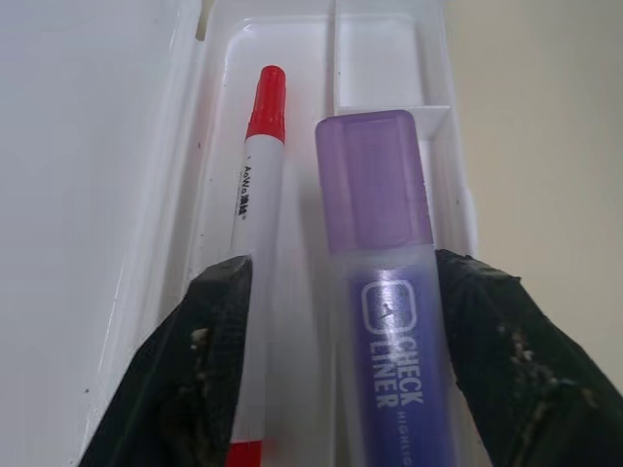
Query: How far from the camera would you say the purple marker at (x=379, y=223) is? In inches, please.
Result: 3.5 inches
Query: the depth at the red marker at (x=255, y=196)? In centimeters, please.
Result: 11.8 centimeters
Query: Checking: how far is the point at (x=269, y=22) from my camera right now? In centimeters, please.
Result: 16.5 centimeters
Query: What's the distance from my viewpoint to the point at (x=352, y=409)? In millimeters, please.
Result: 83 millimeters
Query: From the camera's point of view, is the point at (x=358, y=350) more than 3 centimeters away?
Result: Yes
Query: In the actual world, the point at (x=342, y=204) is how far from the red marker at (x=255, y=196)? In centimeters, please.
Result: 3.6 centimeters
